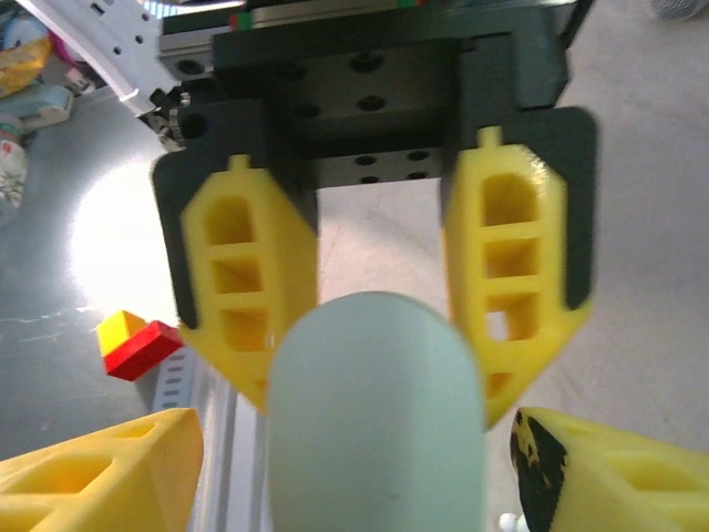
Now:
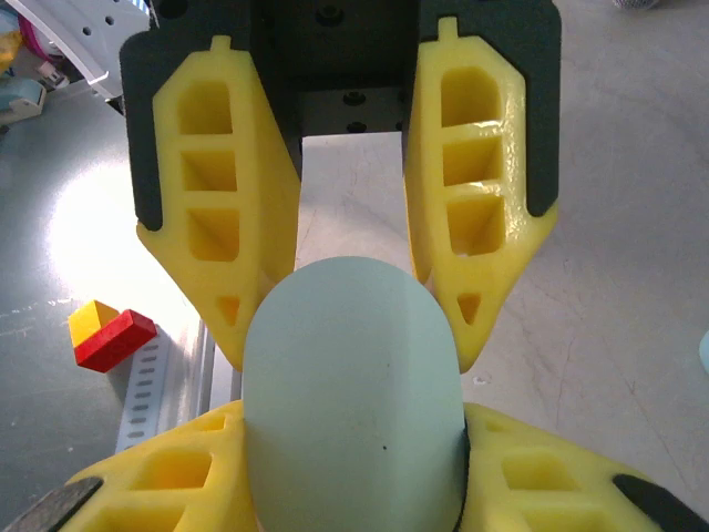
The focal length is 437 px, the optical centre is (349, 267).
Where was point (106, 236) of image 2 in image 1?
[133, 244]
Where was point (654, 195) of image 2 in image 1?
[690, 216]
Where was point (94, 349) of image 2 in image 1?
[123, 359]
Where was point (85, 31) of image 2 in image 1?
[116, 50]
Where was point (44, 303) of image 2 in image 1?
[73, 309]
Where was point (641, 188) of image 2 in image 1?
[677, 209]
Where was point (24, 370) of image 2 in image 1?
[55, 376]
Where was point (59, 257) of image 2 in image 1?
[87, 264]
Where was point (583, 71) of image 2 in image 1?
[615, 84]
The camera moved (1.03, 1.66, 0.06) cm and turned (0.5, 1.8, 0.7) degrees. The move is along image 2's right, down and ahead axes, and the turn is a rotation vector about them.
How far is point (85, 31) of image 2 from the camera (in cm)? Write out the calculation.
Match in image 1: (116, 50)
Lens distortion: small
Without the rotation = (116, 50) rotated by (-0.5, -1.8, -0.7) degrees = (96, 54)
Parallax in y = 54 - 31 = 23 px
Pixels from centre = 54 - 267 = -213 px
Depth = (focal length × move down - pixels from centre × move ahead) / parallax = (437 × 1.66 - (-213) × 0.06) / 23 = (725.42 - (-12.78)) / 23 = 738.2 / 23 = 32.1 cm
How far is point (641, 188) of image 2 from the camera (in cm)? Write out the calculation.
Match in image 1: (677, 209)
Lens distortion: small
Without the rotation = (677, 209) rotated by (-0.5, -1.8, -0.7) degrees = (655, 210)
Parallax in y = 210 - 188 = 22 px
Pixels from centre = 210 - 267 = -57 px
Depth = (focal length × move down - pixels from centre × move ahead) / parallax = (437 × 1.66 - (-57) × 0.06) / 22 = (725.42 - (-3.42)) / 22 = 728.84 / 22 = 33.1 cm
